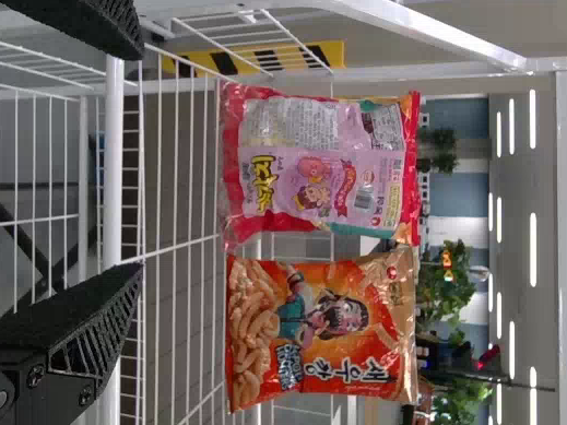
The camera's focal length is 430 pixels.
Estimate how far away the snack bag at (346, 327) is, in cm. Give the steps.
True size ≈ 20.2 cm
Opposite edges: (227, 333), (414, 324)
Size in pixels = √((414 − 227)² + (333 − 324)²) = 187 px
Distance = focal length × true size / size in pixels = 430 × 20.2 / 187 = 46.4 cm
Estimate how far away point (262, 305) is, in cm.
46.4
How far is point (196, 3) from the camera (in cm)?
28.2
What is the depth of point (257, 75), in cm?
53.1
